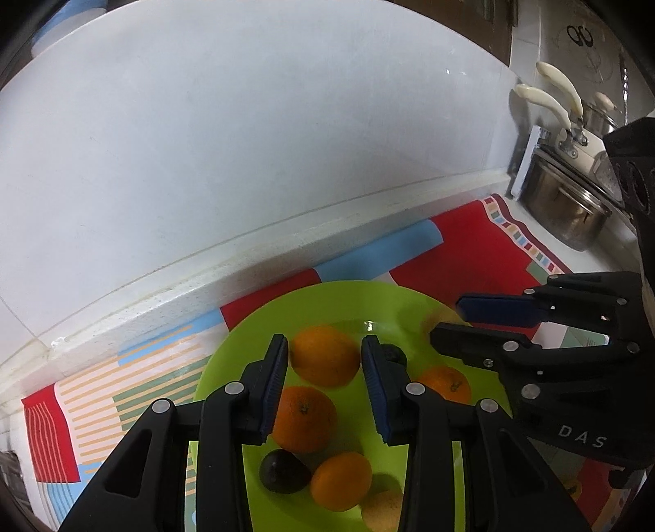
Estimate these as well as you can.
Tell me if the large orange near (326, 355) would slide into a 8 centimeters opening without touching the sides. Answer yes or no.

Yes.

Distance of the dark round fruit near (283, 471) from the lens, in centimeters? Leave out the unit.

10.4

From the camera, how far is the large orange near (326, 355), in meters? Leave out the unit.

0.106

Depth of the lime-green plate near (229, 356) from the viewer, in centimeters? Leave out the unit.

15.8

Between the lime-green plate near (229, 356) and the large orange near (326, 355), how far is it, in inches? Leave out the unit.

3.4

